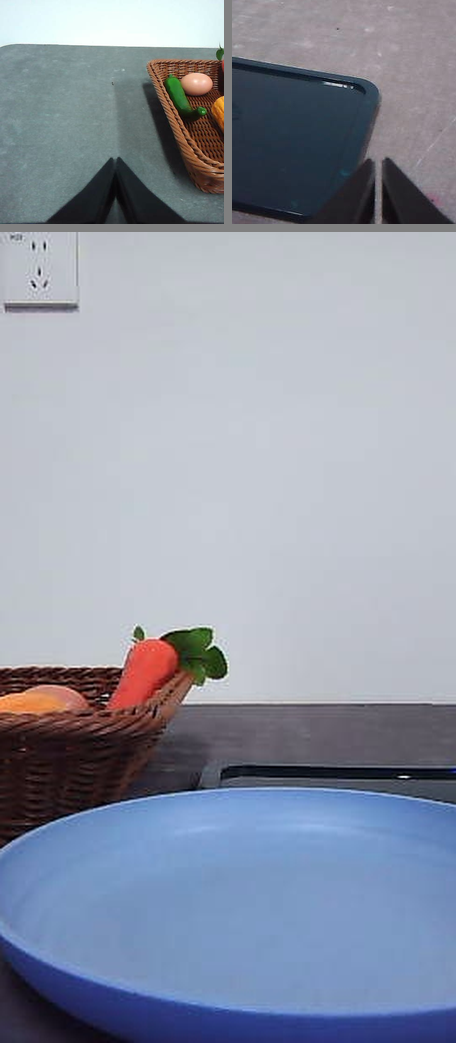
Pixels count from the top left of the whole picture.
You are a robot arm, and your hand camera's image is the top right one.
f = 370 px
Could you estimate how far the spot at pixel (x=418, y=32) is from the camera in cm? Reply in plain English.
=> That's 47.5 centimeters.
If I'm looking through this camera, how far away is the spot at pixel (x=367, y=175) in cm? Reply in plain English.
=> Somewhere near 10.6 centimeters.
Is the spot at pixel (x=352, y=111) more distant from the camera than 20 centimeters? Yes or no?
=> Yes.
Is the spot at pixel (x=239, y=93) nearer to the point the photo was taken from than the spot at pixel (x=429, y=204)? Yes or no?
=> No.
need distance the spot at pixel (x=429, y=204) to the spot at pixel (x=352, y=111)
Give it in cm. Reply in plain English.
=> The distance is about 24.3 centimeters.
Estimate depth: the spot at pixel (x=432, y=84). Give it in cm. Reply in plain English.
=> It's 37.7 centimeters away.
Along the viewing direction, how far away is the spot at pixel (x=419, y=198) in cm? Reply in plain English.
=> It's roughly 9.2 centimeters from the lens.
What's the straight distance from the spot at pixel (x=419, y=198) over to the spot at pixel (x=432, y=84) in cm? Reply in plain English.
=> roughly 29.9 centimeters
